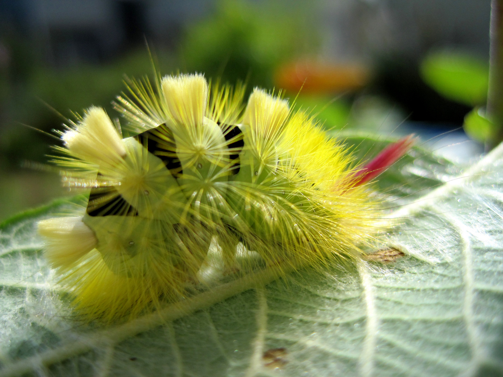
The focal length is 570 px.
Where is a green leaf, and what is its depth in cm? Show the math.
Location: (457, 76)
Opposite edges: (422, 61), (487, 89)
Apparent size = √((487 − 422)² + (89 − 61)²) = 71 px
Actual size ≈ 2.6 cm
Depth = focal length × actual size / apparent size = 570 × 2.6 / 71 = 20.9 cm
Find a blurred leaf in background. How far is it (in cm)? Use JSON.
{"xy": [479, 125], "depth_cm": 16.3}
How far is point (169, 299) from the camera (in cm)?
11.6
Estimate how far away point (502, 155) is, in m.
0.14
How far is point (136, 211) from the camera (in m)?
0.12
